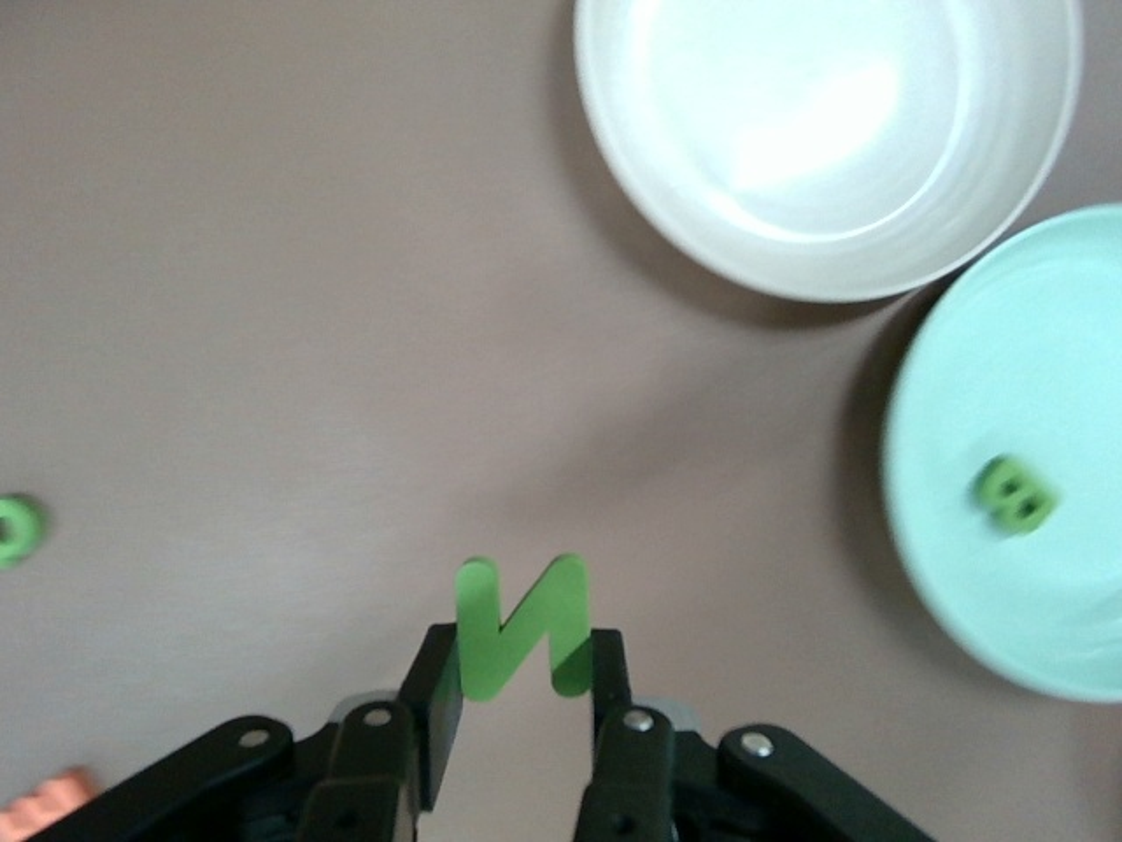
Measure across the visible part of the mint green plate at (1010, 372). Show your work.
Actual size ≈ 17.2 cm
Edges: (1002, 244), (1002, 674)
Size in the image = 674 - 244 = 430 px
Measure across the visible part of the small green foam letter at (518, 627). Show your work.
Actual size ≈ 2.9 cm
Edges: (458, 630), (590, 625)
Size in the image = √((590 - 458)² + (630 - 625)²) = 132 px
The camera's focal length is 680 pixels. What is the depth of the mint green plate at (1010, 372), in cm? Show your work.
Distance = focal length · actual size / size in the image = 680 · 17.2 / 430 = 27.2 cm
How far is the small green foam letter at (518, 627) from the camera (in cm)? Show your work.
Distance = focal length · actual size / size in the image = 680 · 2.9 / 132 = 14.9 cm
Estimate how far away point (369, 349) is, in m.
0.275
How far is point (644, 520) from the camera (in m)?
0.285
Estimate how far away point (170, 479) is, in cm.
27.0
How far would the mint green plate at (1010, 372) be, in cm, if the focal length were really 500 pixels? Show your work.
Distance = focal length · actual size / size in the image = 500 · 17.2 / 430 = 20.0 cm
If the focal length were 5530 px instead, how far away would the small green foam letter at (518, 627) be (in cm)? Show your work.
Distance = focal length · actual size / size in the image = 5530 · 2.9 / 132 = 121.5 cm
